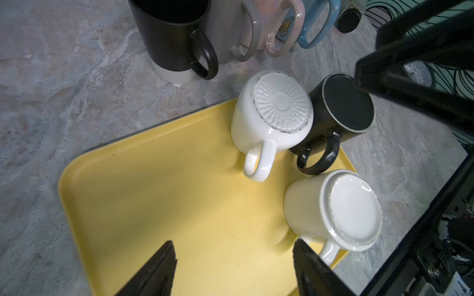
For the part of the yellow tray at [160, 186] to be kept by the crop, which half of the frame should be trimmed off, left or right? Right.
If the image centre were the origin and the x-axis pointed right, would the yellow tray at [160, 186]'s x value be positive or negative? Negative.
